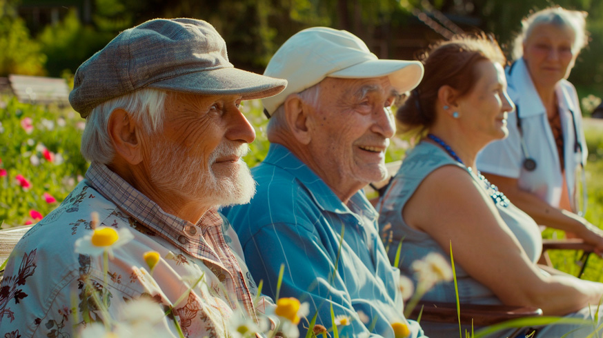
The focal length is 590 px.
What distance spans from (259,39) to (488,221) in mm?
20438

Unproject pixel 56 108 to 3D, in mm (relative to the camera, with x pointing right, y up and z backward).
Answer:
(-2679, 661, -6496)

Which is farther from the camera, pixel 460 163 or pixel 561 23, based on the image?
pixel 561 23

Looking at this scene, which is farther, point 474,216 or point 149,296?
point 474,216

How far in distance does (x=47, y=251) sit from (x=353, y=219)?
1.27 m

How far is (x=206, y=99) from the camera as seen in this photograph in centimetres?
172

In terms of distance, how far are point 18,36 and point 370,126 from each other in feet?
80.8

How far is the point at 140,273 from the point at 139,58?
0.60 metres

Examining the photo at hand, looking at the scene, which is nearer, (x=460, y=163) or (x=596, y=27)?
(x=460, y=163)

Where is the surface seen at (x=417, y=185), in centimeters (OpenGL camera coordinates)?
(54, -8, -275)

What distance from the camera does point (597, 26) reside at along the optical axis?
113 feet

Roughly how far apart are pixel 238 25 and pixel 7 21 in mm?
10548

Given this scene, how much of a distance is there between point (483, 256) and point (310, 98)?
102 centimetres

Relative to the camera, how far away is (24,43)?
2361 cm

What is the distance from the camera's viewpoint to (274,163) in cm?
235

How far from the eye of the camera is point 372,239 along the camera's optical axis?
246cm

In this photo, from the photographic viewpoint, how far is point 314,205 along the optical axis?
2.19 m

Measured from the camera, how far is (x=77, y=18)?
35.1 meters

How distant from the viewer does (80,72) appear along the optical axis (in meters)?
1.69

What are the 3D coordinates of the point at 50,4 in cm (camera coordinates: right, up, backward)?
(-1672, 1097, -3953)

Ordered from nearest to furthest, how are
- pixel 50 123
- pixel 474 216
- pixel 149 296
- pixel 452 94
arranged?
1. pixel 149 296
2. pixel 474 216
3. pixel 452 94
4. pixel 50 123

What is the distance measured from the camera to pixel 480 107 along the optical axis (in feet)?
10.1

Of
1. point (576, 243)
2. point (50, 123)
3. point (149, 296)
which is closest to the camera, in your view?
point (149, 296)
